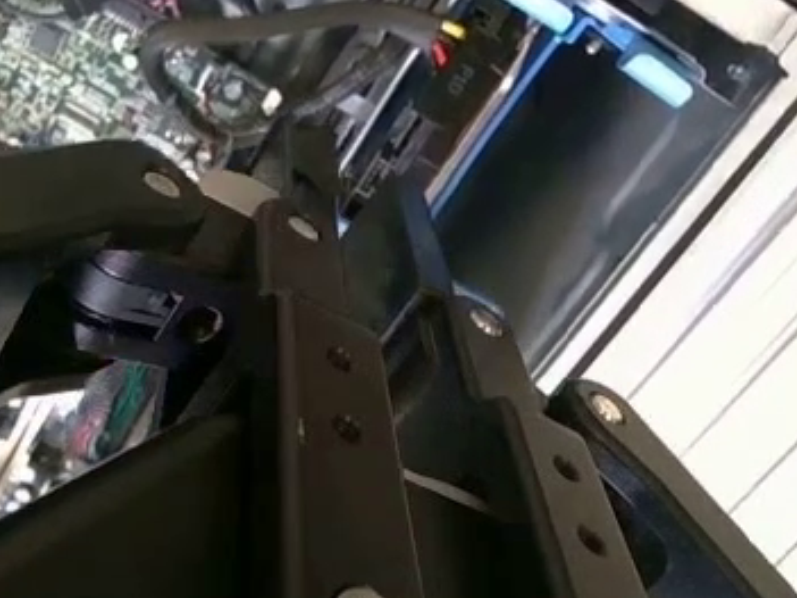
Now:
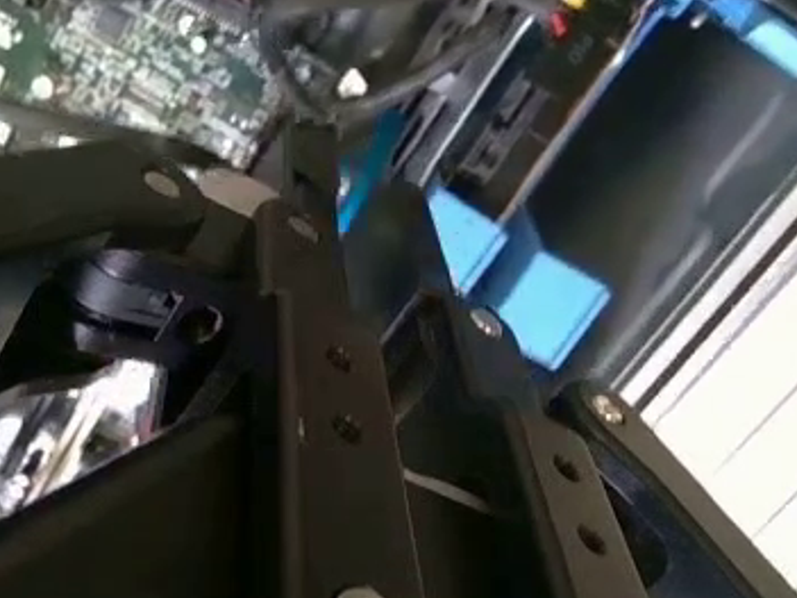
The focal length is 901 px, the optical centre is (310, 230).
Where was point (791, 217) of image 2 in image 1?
[670, 244]
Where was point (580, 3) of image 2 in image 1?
[460, 34]
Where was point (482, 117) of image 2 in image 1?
[376, 143]
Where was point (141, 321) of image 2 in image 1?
on the gripper
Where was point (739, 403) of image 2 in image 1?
[675, 415]
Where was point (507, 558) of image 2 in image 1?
on the gripper
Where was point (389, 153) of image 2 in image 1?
hidden
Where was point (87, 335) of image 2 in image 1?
on the gripper
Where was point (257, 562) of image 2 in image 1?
on the gripper
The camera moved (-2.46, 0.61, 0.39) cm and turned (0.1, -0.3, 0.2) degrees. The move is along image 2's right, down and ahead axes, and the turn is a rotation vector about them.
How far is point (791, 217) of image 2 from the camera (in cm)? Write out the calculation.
In image 1: (670, 244)
Lens distortion: small
Without the rotation = (670, 244) rotated by (-0.1, 0.3, -0.2) degrees = (676, 244)
Parallax in x = 676 − 791 = -115 px
Pixels from centre = 676 − 310 = 366 px
Depth = (focal length × move right − pixels from centre × move ahead) / parallax = (901 × (-2.46) − 366 × 0.39) / (-115) = (-2216.46 − 142.74) / (-115) = -2359.2 / (-115) = 20.5 cm
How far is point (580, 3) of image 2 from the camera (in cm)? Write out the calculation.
In image 1: (460, 34)
Lens distortion: small
Without the rotation = (460, 34) rotated by (-0.1, 0.3, -0.2) degrees = (464, 35)
Parallax in x = 464 − 580 = -116 px
Pixels from centre = 464 − 310 = 154 px
Depth = (focal length × move right − pixels from centre × move ahead) / parallax = (901 × (-2.46) − 154 × 0.39) / (-116) = (-2216.46 − 60.06) / (-116) = -2276.52 / (-116) = 19.6 cm
